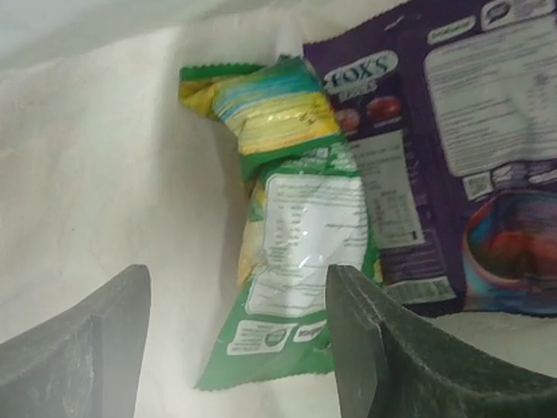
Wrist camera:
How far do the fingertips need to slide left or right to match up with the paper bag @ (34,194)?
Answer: left by 8.4 cm
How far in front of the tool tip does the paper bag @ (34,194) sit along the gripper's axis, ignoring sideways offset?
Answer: about 5.9 cm
